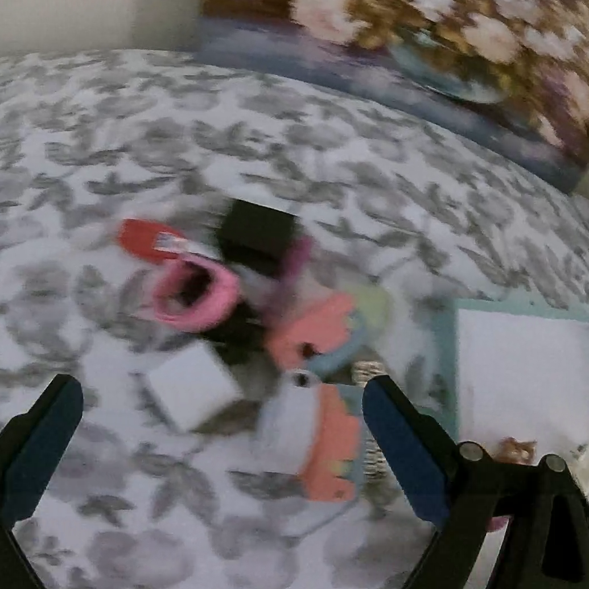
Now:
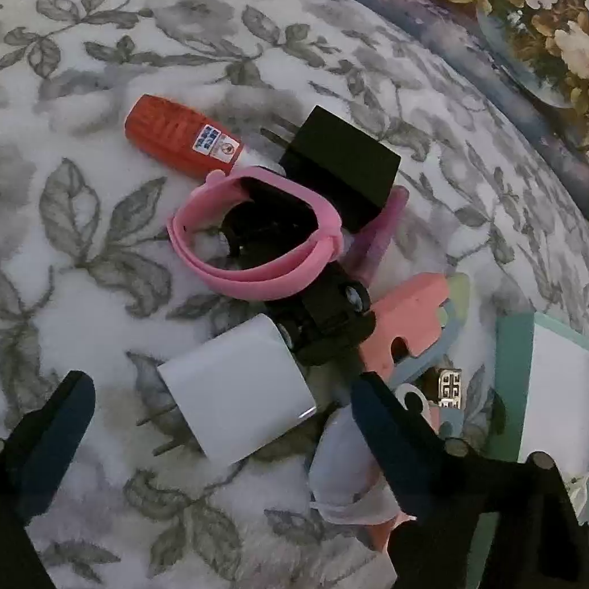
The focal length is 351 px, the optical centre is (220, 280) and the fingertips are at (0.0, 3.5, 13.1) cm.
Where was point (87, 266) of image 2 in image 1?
[106, 326]
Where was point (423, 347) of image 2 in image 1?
[332, 347]
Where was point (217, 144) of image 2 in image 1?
[169, 243]
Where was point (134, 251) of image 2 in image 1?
[132, 315]
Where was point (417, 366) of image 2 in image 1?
[332, 361]
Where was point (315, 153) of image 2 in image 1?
[230, 234]
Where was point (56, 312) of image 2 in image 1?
[90, 354]
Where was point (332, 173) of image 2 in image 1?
[243, 245]
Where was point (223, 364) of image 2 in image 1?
[175, 370]
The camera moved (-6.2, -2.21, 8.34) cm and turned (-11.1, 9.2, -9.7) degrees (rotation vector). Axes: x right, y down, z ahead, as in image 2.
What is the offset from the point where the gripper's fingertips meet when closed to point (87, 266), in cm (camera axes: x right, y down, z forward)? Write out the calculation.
Match in image 1: (106, 326)
Lens distortion: small
Without the rotation = (106, 326) rotated by (11.1, -9.2, 9.7) degrees = (39, 232)
Parallax in x = 39 - 87 = -48 px
Pixels from centre = 39 - 220 = -181 px
Depth = (focal length * move right - pixels from centre * move ahead) / parallax = (351 * (-6.2) - (-181) * 8.34) / (-48) = (-2176.2 - (-1509.54)) / (-48) = -666.66 / (-48) = 13.9 cm
Right of the camera ~ -5.6 cm
Down from the camera ~ -0.6 cm
From the fingertips = (right, down, depth) - fingertips = (-5.6, -0.6, 13.9) - (0.0, 3.5, 13.1) = (-5.6, -4.1, 0.8) cm
Between the fingers? no
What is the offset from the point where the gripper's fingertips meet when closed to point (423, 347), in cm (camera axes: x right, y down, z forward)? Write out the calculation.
Match in image 1: (332, 347)
Lens distortion: too large to triangulate
Depth by eye ~ 13.8 cm
Right of the camera ~ 9.2 cm
Down from the camera ~ 3.1 cm
From the fingertips = (right, down, depth) - fingertips = (9.2, 3.1, 13.8) - (0.0, 3.5, 13.1) = (9.2, -0.4, 0.7) cm
Between the fingers? no
